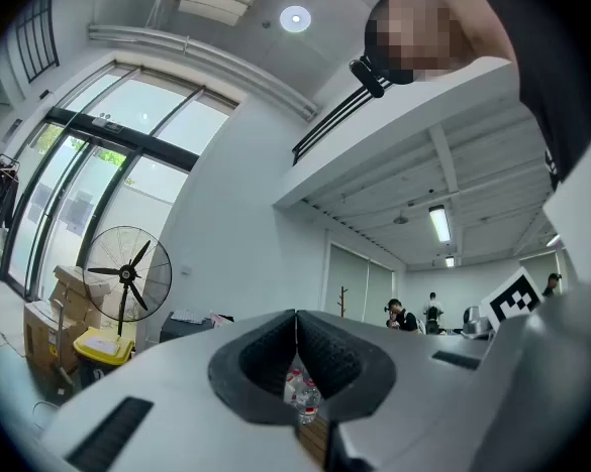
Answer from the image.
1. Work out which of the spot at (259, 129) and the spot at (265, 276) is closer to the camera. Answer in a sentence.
Out of the spot at (259, 129) and the spot at (265, 276), closest to the camera is the spot at (265, 276).
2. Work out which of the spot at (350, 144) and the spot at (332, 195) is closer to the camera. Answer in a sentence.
Out of the spot at (350, 144) and the spot at (332, 195), closest to the camera is the spot at (350, 144).
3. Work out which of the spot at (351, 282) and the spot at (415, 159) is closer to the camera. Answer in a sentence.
Out of the spot at (351, 282) and the spot at (415, 159), closest to the camera is the spot at (415, 159).
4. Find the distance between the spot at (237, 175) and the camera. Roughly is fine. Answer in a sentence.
The depth at the spot at (237, 175) is 217 cm.
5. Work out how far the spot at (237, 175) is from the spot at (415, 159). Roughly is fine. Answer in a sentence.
Going straight from the spot at (237, 175) to the spot at (415, 159) covers 245 cm.
